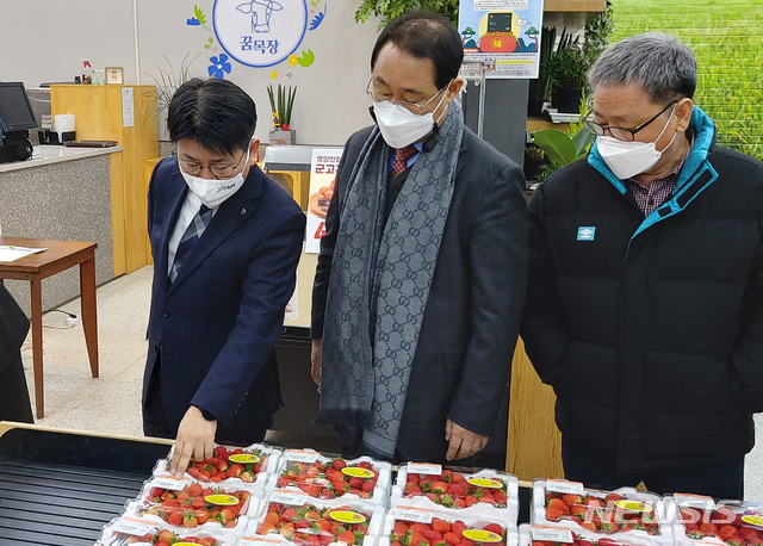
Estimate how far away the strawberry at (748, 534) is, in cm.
126.0
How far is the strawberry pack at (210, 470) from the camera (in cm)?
142.5
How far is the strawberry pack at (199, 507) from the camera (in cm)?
130.8
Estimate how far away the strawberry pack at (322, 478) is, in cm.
138.8
